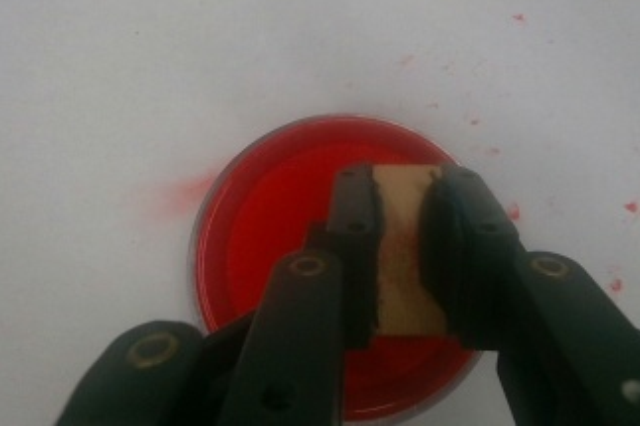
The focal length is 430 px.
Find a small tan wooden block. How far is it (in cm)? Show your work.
Position in the image: (411, 316)
Edge pixels: (407, 166), (412, 333)
Apparent size = √((412 − 407)² + (333 − 166)²) = 167 px
True size ≈ 3.5 cm
Depth = focal length × true size / apparent size = 430 × 3.5 / 167 = 9.0 cm
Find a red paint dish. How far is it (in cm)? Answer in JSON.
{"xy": [268, 197], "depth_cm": 11.2}
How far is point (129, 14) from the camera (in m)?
0.138
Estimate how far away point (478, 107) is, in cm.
14.1
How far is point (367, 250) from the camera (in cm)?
7.6
